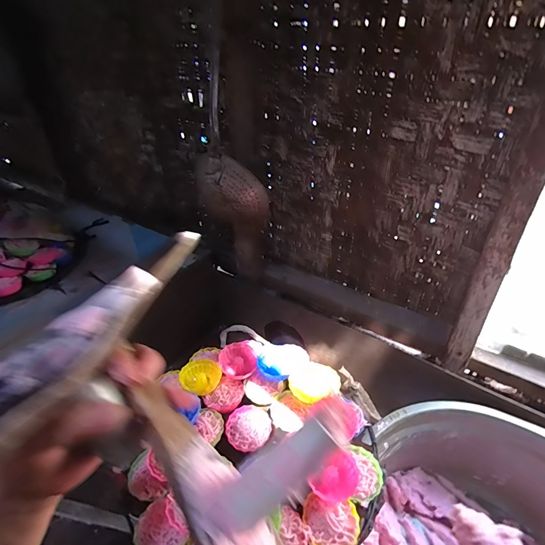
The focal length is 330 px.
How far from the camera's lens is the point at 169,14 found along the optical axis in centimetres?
79.0

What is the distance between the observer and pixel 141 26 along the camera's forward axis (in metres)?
0.811

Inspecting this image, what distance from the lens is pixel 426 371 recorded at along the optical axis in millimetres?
622

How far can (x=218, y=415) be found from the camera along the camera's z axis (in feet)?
1.546

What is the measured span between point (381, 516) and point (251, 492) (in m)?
0.438

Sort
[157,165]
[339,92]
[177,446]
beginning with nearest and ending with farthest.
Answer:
[177,446] < [339,92] < [157,165]

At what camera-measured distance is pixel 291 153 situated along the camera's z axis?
79.3 centimetres

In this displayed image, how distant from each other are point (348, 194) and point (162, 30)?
61.5 cm

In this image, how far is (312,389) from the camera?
0.498 meters

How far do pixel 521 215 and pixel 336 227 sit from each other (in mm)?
397

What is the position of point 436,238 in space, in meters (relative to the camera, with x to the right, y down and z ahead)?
(0.336, -0.069, 0.679)

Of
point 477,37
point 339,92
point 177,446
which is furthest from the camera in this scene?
point 339,92

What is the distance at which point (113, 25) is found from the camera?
0.814 m

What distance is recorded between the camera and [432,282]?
727 millimetres

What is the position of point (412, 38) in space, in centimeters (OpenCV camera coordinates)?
(23.7, -39.7, 56.1)

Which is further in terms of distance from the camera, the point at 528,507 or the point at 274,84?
the point at 274,84

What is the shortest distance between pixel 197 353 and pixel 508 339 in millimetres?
591

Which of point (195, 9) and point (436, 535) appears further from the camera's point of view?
point (195, 9)

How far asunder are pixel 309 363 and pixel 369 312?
29.0cm

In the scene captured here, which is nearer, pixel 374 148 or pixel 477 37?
pixel 477 37

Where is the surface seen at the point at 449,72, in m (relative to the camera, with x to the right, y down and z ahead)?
(0.292, -0.330, 0.548)

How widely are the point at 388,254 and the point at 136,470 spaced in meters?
0.637

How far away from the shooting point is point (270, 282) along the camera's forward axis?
89.6cm
